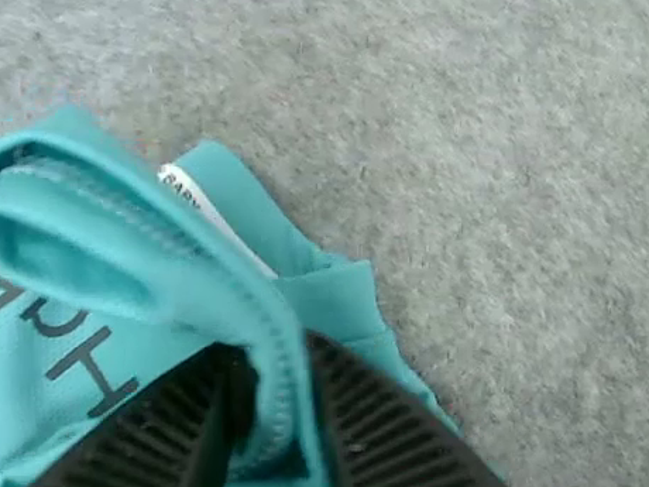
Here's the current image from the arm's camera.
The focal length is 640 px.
Distance, the teal shirt near 24,304 to the surface at 385,17, in cm?
16.3
Checking: how far is the teal shirt near 24,304 from my camera right now, in cm?
15.2
Let me check the distance from the surface at 567,116 to the surface at 484,65. (in cm)
3.6
For this image, determine the depth of the surface at 493,113. (in cm)
23.6
